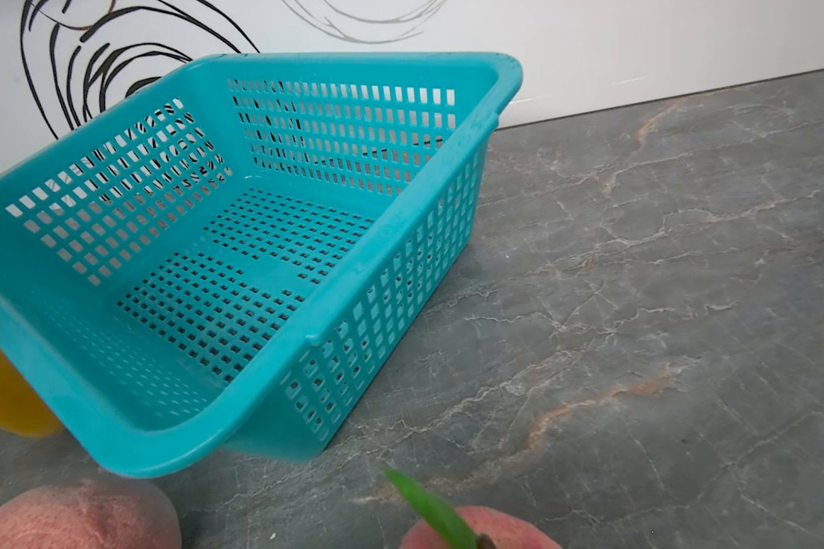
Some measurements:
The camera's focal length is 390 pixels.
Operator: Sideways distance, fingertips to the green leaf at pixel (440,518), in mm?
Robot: Right 6 millimetres.
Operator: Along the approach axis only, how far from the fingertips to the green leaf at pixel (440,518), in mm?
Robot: About 18 millimetres.
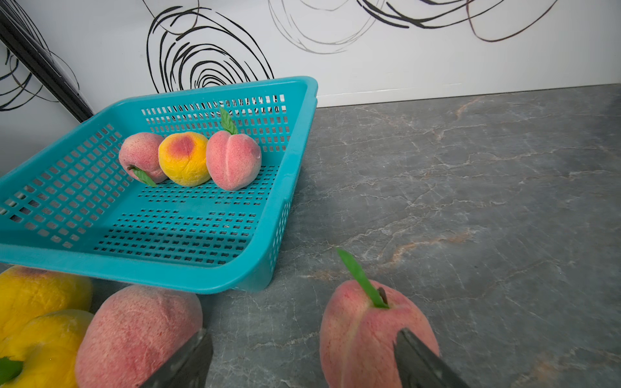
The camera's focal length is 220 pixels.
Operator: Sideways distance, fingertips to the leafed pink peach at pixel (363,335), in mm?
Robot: Right 33 millimetres.
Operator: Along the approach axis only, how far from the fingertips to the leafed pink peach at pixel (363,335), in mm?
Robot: About 14 millimetres.
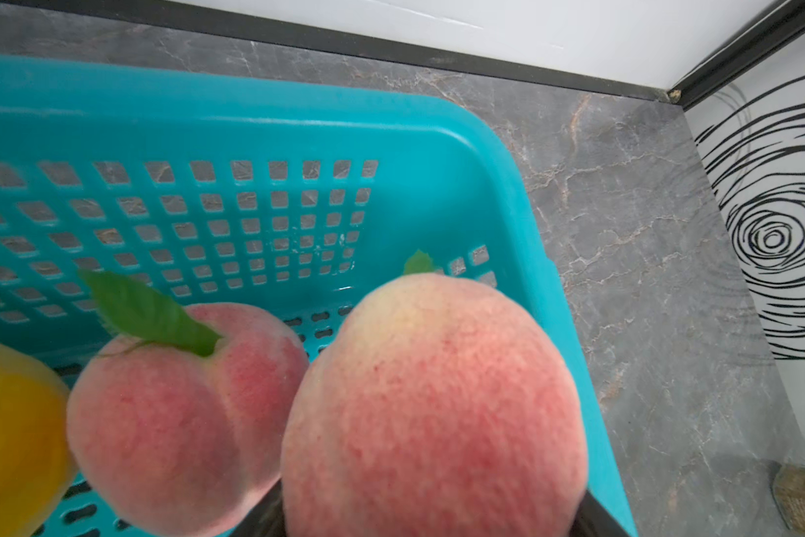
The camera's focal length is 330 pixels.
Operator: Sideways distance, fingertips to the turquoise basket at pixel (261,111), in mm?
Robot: Left 45 millimetres.
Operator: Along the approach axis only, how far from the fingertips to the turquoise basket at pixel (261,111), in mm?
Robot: About 42 millimetres.
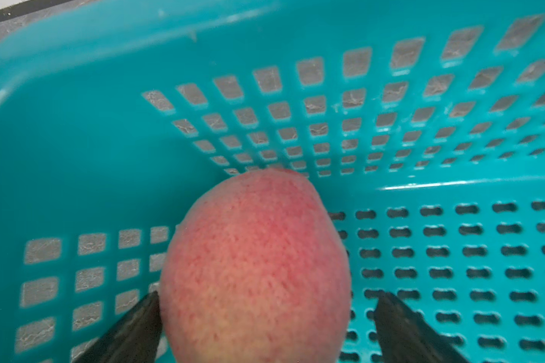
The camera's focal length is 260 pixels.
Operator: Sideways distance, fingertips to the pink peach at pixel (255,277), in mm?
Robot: Left 3 millimetres.
